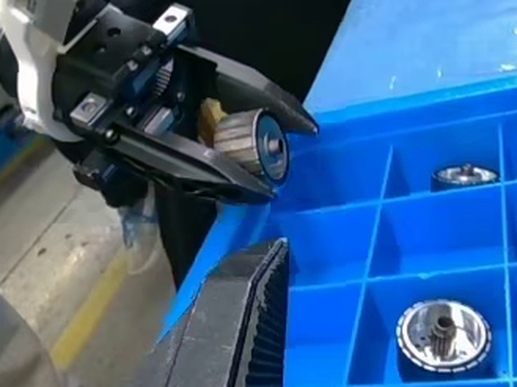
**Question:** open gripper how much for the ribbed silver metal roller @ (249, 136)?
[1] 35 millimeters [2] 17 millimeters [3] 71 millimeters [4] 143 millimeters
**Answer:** [1] 35 millimeters

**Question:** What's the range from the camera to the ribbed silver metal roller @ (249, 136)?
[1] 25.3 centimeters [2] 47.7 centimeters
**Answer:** [1] 25.3 centimeters

